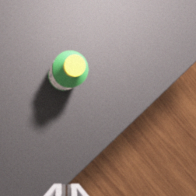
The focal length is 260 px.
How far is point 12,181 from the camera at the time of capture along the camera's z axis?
1.521 feet

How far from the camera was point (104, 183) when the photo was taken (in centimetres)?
148.6

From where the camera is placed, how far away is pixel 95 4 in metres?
0.518

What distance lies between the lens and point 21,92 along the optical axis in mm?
474

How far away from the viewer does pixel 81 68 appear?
382 millimetres

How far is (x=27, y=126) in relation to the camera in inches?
18.70

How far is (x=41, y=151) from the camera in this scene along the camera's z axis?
0.480 meters

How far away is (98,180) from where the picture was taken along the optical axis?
4.844ft

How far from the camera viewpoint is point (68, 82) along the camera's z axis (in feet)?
1.326
